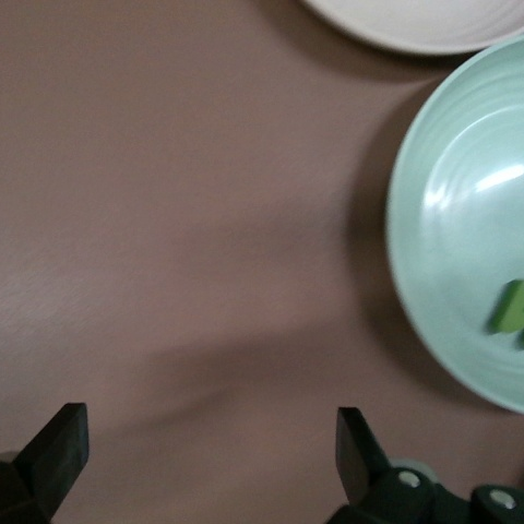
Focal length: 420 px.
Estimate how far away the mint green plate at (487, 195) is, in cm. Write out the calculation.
Real size ≈ 17.4 cm
Opposite edges: (486, 50), (486, 397)
Size in the image = 397 − 50 = 347 px
Distance from the camera = focal length × real size / size in the image = 420 × 17.4 / 347 = 21.1 cm
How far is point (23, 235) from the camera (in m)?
0.218
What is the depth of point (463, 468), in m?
0.236
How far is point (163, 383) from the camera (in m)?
0.223
